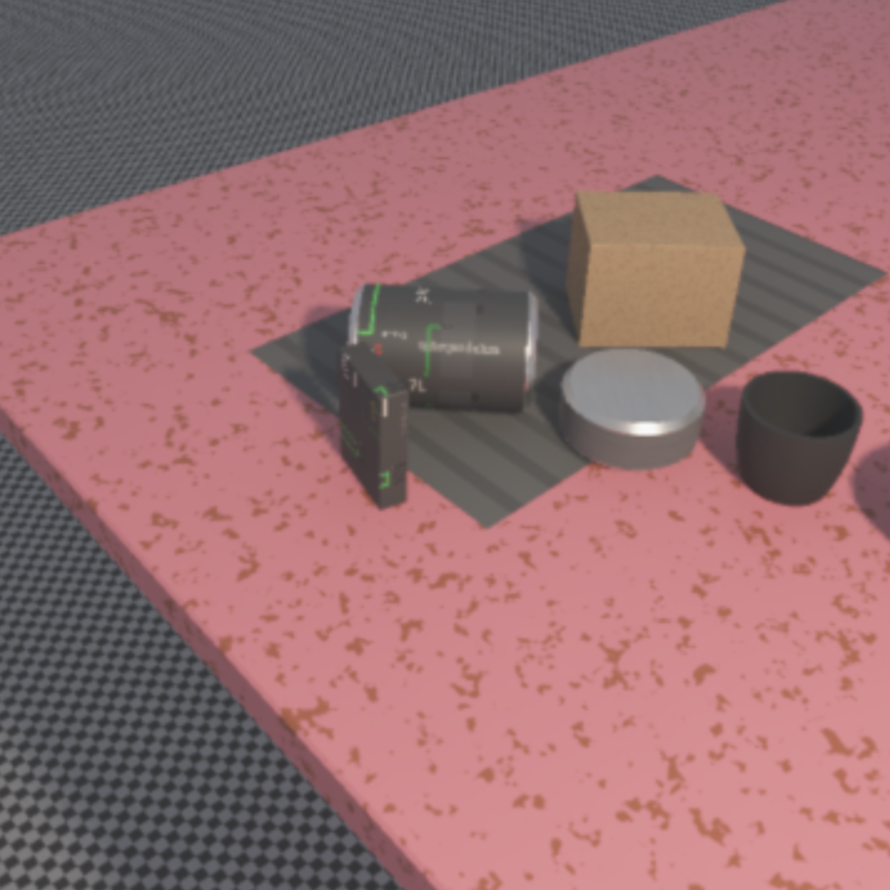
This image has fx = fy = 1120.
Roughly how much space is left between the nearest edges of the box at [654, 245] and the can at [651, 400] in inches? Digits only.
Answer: 1.9
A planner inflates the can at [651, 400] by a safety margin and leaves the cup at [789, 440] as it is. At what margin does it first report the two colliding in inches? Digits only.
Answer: 0.8
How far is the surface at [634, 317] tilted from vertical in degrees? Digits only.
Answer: 0
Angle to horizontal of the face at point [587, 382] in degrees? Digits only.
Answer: 1
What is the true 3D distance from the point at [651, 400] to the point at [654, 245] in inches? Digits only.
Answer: 4.6
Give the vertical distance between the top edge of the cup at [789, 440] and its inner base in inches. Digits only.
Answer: 1.8
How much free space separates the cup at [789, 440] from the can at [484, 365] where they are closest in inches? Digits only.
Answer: 4.7
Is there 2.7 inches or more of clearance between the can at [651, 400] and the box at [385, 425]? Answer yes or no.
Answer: Yes.
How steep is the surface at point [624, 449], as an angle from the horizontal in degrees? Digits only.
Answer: 90
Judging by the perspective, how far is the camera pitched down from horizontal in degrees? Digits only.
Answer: 39
